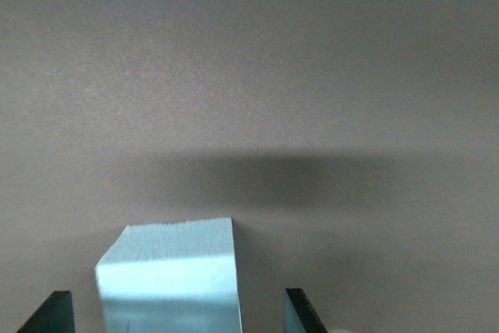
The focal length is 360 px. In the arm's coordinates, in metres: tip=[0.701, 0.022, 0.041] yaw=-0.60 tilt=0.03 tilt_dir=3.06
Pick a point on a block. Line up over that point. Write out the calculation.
Block: pixel (172, 318)
Going straight down, the gripper lands at: (180, 313)
Error right in the image ~ -0.001 m
Error up in the image ~ 0.007 m
Image right, in the arm's axes = (cos(yaw), sin(yaw)) = (cos(-0.60), sin(-0.60)) = (0.825, -0.565)
Image up, in the arm's axes = (-sin(yaw), cos(yaw)) = (0.565, 0.825)
Move = error right * image right + error up * image up = -0.001 * (0.825, -0.565) + 0.007 * (0.565, 0.825) = (0.003, 0.006) m
Goal = tip + move = (0.701, 0.022) + (0.003, 0.006) = (0.704, 0.028) m
Length of the move = sqrt(0.003**2 + 0.006**2) = 0.007 m
Lined up already (within 0.02 m)? 0.007 < 0.02, so yes
